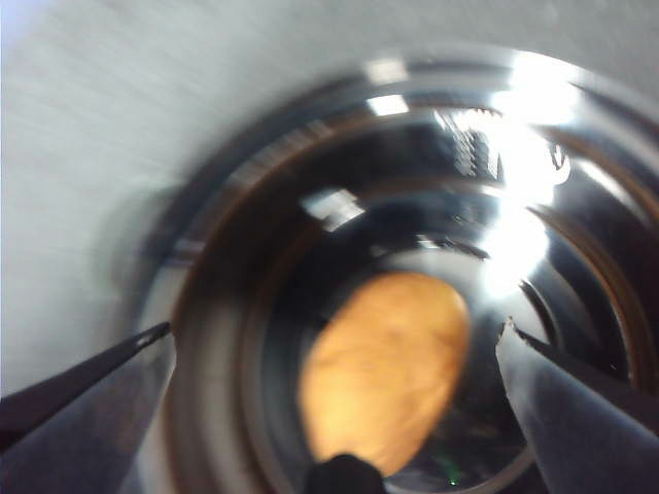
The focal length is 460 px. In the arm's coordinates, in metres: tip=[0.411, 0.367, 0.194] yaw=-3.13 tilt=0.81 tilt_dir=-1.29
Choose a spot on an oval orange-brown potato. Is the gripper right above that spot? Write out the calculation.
Oval orange-brown potato: at (383, 364)
Going straight down, the gripper lands at: (374, 365)
Offset right in the picture ≈ 0.003 m
Offset up in the picture ≈ 0.000 m
Picture right, in the arm's axes = (cos(yaw), sin(yaw)) = (cos(-3.13), sin(-3.13)) = (-1.000, -0.012)
Picture up, in the arm's axes = (-sin(yaw), cos(yaw)) = (0.012, -1.000)
Move = offset right * picture right + offset up * picture up = 0.003 * (-1.000, -0.012) + 0.000 * (0.012, -1.000) = (-0.003, 0.000) m
New position = tip + move = (0.411, 0.367) + (-0.003, 0.000) = (0.408, 0.367) m
Length of the move = sqrt((-0.003)^2 + 0.000^2) = 0.003 m
Lined up (within 0.02 m)? 0.003 < 0.02, so yes
